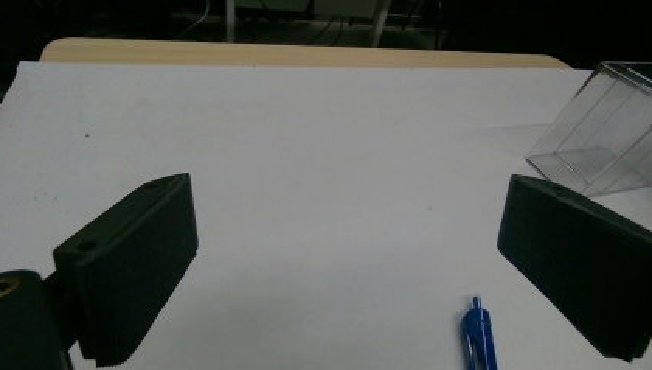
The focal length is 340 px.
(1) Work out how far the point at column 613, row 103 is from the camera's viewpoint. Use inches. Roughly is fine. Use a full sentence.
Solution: By my estimate, the point at column 613, row 103 is 11 inches from the camera.
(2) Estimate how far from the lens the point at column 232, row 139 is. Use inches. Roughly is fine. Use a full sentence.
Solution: The depth at the point at column 232, row 139 is 11 inches.
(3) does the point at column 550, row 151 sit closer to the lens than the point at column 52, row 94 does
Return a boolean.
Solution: false
